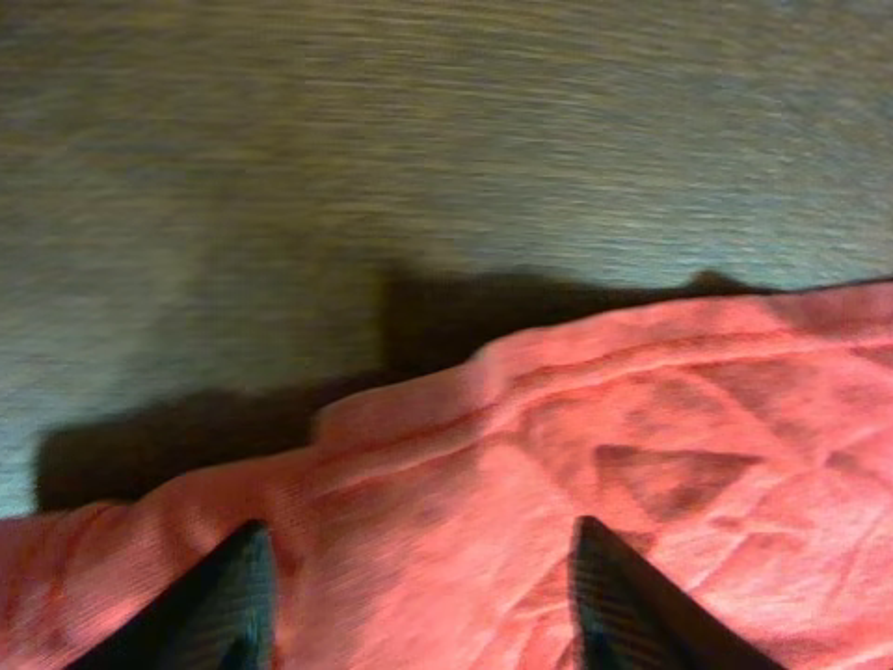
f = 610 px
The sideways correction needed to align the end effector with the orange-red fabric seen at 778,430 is 8.1 cm right.
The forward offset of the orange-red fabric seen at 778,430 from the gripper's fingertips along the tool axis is 4.2 cm.
